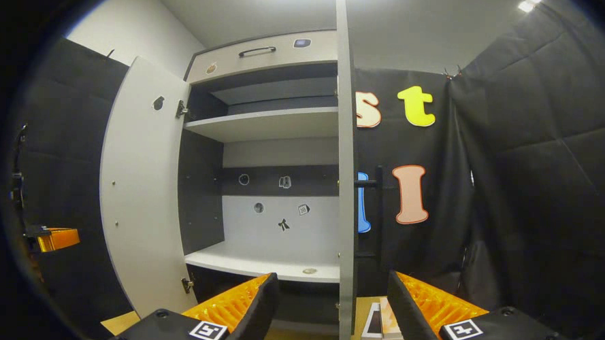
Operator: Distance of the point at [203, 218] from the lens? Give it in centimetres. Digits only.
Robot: 69.7
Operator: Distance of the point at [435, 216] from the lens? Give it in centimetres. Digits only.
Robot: 87.9
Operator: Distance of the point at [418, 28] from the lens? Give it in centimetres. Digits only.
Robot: 102.9
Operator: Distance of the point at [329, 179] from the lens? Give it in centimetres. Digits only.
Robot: 75.3
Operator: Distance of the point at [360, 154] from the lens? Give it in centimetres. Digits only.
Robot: 101.4
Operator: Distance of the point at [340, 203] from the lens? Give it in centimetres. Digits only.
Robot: 21.7
